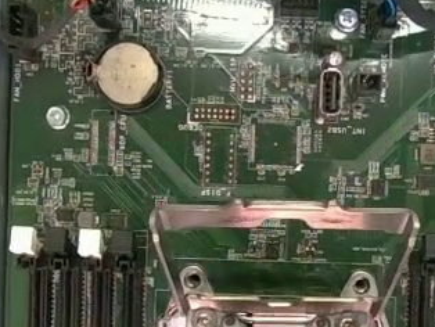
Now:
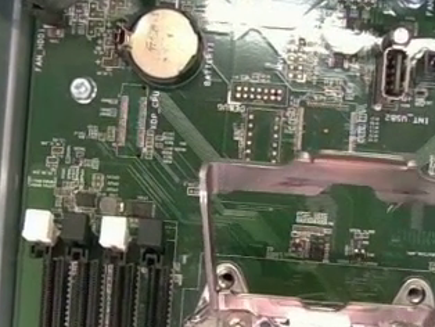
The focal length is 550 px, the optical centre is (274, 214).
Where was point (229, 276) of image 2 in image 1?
[196, 276]
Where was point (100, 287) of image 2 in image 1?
[81, 292]
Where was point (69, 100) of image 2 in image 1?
[46, 126]
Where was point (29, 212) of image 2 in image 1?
[15, 229]
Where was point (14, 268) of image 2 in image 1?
[3, 277]
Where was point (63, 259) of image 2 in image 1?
[46, 269]
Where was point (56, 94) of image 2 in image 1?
[33, 122]
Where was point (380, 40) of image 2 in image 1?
[319, 62]
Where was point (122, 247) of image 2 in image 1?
[98, 255]
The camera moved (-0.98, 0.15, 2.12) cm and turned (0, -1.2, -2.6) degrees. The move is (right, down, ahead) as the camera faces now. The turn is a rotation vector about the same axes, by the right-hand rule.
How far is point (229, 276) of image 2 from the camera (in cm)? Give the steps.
Match in image 1: (196, 276)
Lens distortion: small
With the camera's turn undone = (196, 276) rotated by (0, 1.2, 2.6) degrees = (205, 272)
Shift in x = 205 - 229 = -24 px
Pixels from centre = 205 - 274 = -69 px
Depth = (focal length * move right - pixels from centre * move ahead) / shift = (550 * (-0.98) - (-69) * 2.12) / (-24) = (-539 - (-146.28)) / (-24) = -392.72 / (-24) = 16.4 cm
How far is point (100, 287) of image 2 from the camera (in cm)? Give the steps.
Match in image 1: (81, 292)
Lens distortion: small
With the camera's turn undone = (81, 292) rotated by (0, 1.2, 2.6) degrees = (91, 283)
Shift in x = 91 - 100 = -9 px, too small to triangulate
Estimated depth ≈ 16.2 cm
